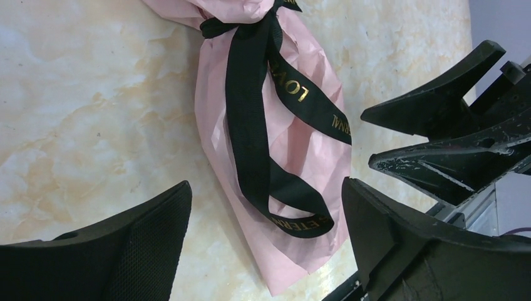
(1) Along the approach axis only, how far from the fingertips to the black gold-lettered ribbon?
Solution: I'd say 1.9 cm.
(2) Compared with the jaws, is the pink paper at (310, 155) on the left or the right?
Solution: Right!
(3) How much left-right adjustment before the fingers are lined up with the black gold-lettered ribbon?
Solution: Estimate: 0.4 cm to the left.
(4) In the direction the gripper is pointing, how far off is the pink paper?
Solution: Something like 6.5 cm.
